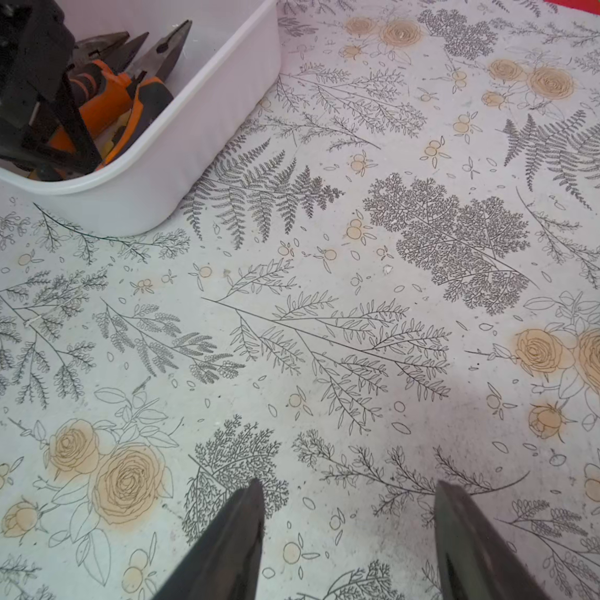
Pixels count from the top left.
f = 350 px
Question: If I'm the end effector, what's the offset to the white storage box seen at x=118, y=200 from my fingertips, in meters? A rough figure will do. Leave out the unit. Positive means right and down and forward.
Answer: (-0.14, -0.05, 0.16)

